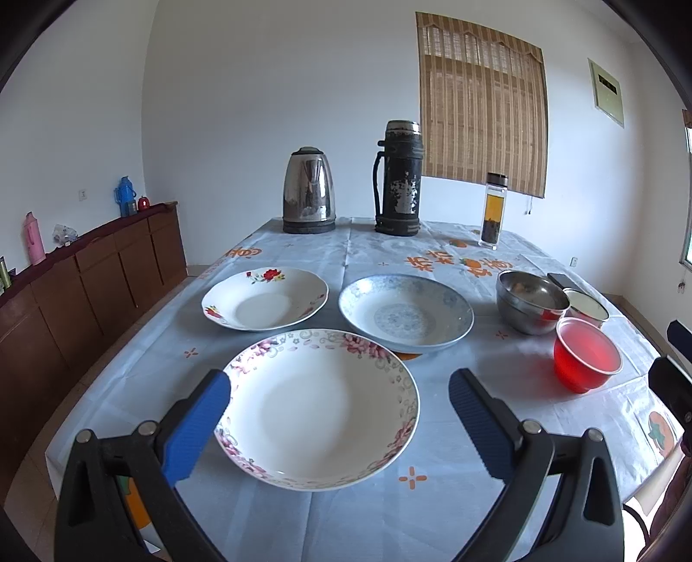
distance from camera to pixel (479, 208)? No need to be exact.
1.8 metres
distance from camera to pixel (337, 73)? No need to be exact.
1.4 metres
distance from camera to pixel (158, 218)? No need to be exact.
1.9 metres
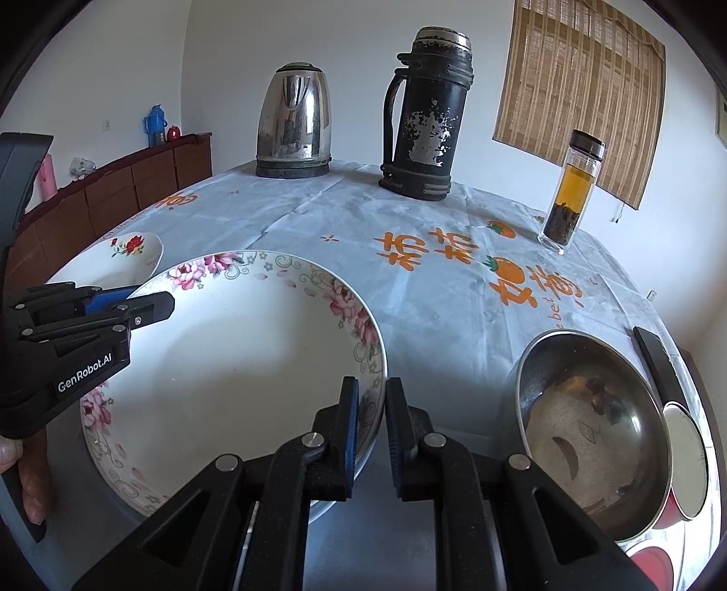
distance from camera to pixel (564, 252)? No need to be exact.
0.4 metres
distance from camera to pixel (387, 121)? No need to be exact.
0.4 metres
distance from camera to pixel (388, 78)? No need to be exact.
1.2 metres
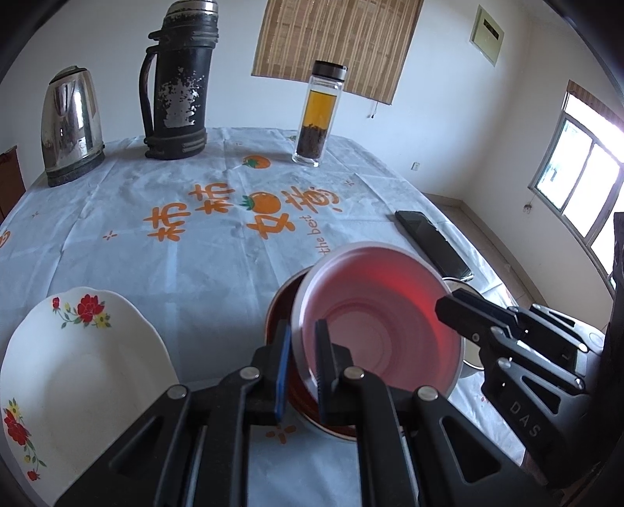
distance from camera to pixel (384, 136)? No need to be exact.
1.8 metres
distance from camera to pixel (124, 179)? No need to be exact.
0.3 metres
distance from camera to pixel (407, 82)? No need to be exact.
1.5 metres
